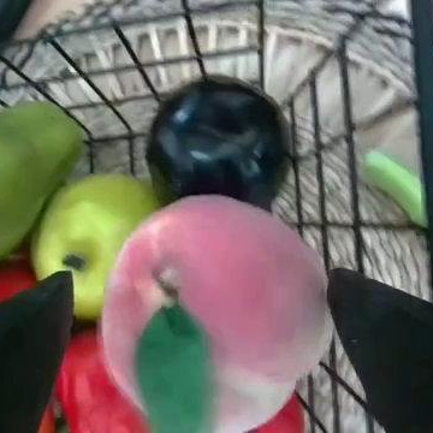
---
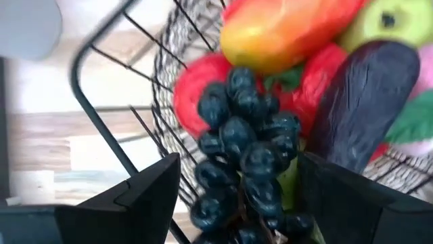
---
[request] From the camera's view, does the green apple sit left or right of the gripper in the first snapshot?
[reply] Left
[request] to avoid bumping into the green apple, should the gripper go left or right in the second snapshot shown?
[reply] Left
